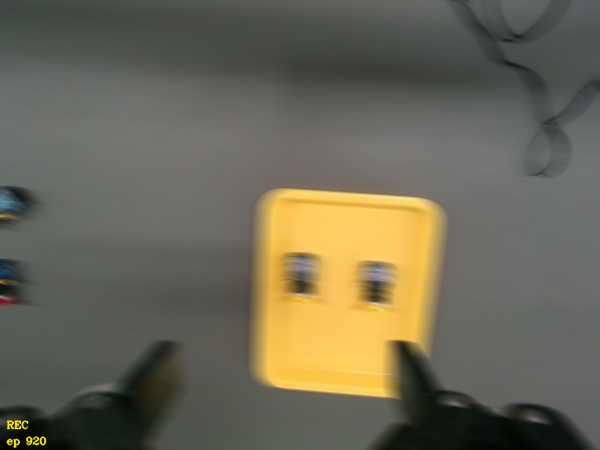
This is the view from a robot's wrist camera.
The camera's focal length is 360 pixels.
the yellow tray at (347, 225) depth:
58 cm.
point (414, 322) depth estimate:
58 cm.
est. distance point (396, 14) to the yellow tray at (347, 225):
32 cm.
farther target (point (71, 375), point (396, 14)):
Point (71, 375).
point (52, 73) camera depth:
57 cm.
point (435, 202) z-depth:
56 cm.
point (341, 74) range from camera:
54 cm.
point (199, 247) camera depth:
60 cm.
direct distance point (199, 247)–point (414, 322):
37 cm.
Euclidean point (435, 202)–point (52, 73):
64 cm.
